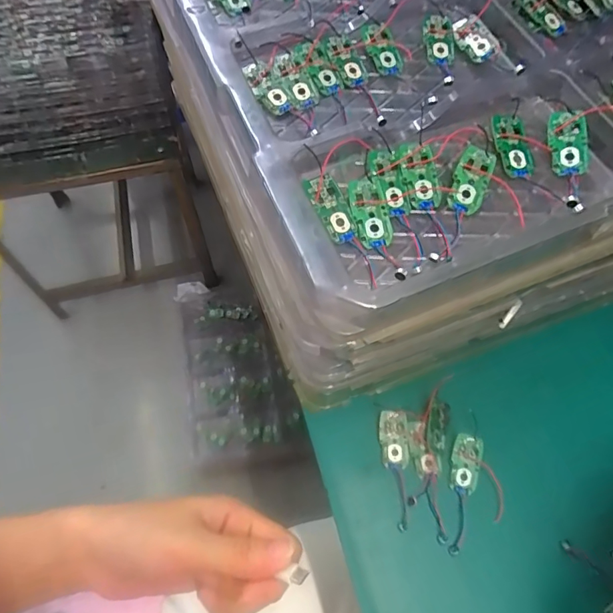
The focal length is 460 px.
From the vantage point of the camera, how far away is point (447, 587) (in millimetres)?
282

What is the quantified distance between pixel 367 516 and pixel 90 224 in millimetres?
1406

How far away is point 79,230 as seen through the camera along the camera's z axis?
145.5cm

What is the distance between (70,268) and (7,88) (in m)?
0.791

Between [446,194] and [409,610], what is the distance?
24.5cm

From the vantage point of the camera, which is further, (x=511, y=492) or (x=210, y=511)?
(x=511, y=492)

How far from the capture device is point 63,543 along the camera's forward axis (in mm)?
270

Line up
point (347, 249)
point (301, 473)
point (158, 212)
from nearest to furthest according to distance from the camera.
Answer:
point (347, 249)
point (301, 473)
point (158, 212)

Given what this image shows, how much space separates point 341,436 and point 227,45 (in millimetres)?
266

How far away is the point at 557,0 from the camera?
12.42 inches

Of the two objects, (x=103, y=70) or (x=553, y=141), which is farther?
(x=103, y=70)

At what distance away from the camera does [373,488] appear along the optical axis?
0.312 metres

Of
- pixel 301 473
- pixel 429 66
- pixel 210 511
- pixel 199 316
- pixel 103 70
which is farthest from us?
pixel 199 316

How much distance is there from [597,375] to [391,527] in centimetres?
19.3

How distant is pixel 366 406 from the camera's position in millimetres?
334

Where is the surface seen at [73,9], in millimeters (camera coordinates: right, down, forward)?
(-420, -535, 834)

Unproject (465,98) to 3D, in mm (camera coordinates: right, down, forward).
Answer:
(94, -123, 275)

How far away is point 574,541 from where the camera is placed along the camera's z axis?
0.966 feet

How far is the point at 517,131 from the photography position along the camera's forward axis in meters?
0.265

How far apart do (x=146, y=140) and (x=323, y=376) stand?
0.741 m

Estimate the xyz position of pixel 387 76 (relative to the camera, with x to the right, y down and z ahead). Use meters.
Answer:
(0.051, -0.146, 0.294)

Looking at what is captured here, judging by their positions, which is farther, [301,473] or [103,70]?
[301,473]

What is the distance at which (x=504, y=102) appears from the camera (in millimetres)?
281
